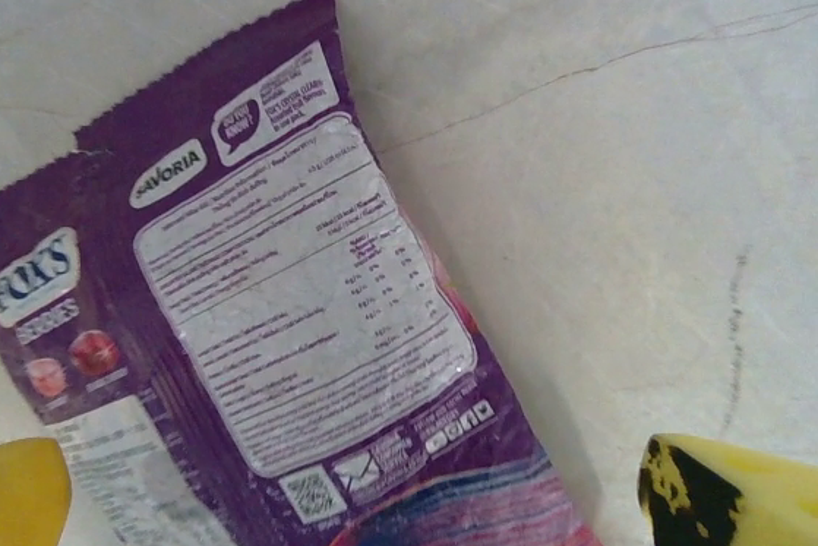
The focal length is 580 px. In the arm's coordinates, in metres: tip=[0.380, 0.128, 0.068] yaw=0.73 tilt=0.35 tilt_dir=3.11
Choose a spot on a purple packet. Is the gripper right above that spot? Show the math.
Purple packet: pixel (315, 379)
Going straight down, the gripper lands at: (386, 388)
Error right in the picture ≈ -0.015 m
Error up in the picture ≈ 0.001 m
Picture right, in the arm's axes = (cos(yaw), sin(yaw)) = (cos(0.73), sin(0.73)) = (0.745, 0.667)
Picture up, in the arm's axes = (-sin(yaw), cos(yaw)) = (-0.667, 0.745)
Move = error right × picture right + error up × picture up = -0.015 × (0.745, 0.667) + 0.001 × (-0.667, 0.745) = (-0.012, -0.009) m
New position = tip + move = (0.380, 0.128) + (-0.012, -0.009) = (0.368, 0.119) m
Distance to move = √((-0.012)² + (-0.009)²) = 0.015 m
Lined up (within 0.02 m)? 0.015 < 0.02, so yes
